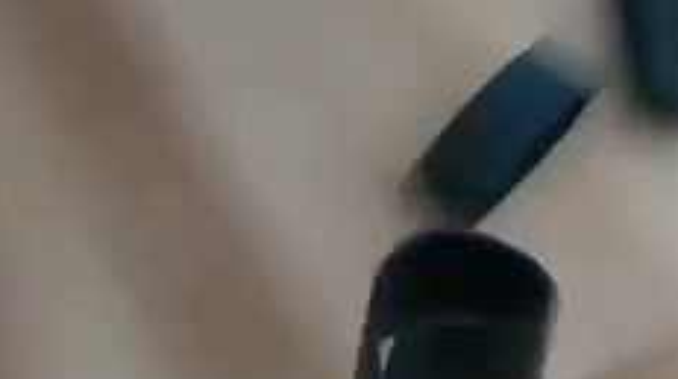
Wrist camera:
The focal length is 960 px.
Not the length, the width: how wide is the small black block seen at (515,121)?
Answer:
2.3 centimeters.
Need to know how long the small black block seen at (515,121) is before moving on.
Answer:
4.9 centimeters.
